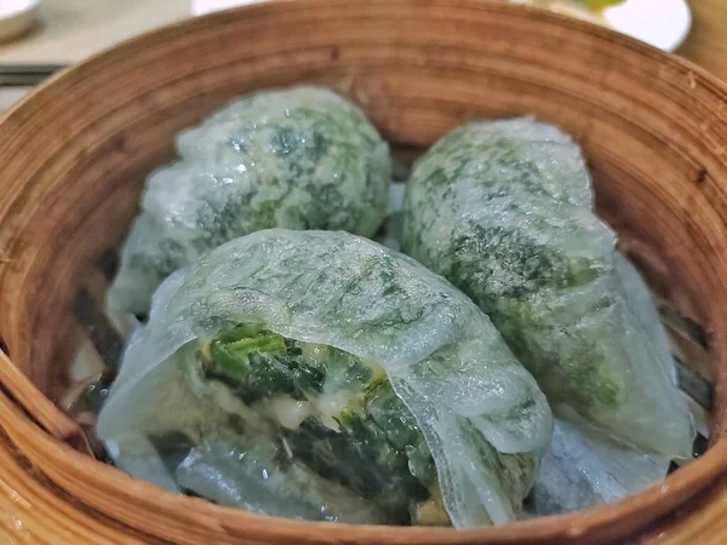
Can you tell how far the translucent dumpling wrapper located at (x=326, y=389) is from the camera (millimetres)? Answer in a sentence.
It's 169 mm away.

how long the translucent dumpling wrapper located at (x=326, y=389) is (millimetres)? Tell me briefly.
About 68 mm, I think.

